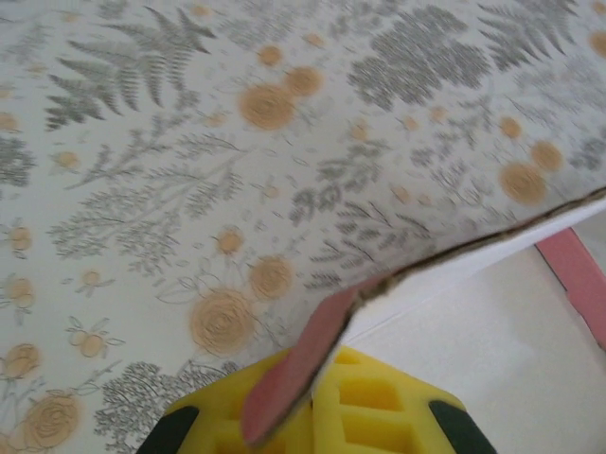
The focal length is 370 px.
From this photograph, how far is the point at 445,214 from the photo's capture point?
0.28 m

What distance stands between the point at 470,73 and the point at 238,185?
0.800 ft

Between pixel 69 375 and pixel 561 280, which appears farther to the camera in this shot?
pixel 561 280

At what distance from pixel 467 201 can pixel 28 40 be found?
378 mm

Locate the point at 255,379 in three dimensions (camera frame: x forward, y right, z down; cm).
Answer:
(7.3, -1.0, 3.0)

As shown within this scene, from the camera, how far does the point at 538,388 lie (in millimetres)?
222

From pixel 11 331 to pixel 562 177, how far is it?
419mm

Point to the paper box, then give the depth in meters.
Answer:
(492, 359), 0.222 meters

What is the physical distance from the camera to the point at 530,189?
0.30 m

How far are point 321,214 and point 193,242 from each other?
0.303 feet

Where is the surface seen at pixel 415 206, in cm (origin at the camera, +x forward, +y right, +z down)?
(28.3, 8.3, -1.6)

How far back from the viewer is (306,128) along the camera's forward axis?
0.30 metres

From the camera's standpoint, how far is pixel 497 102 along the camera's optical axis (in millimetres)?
333

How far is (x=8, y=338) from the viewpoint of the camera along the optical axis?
8.57 inches

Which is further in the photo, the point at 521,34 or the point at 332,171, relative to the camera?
the point at 521,34

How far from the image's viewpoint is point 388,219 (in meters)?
0.28

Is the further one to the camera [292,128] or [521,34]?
[521,34]

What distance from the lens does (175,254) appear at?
0.25 metres
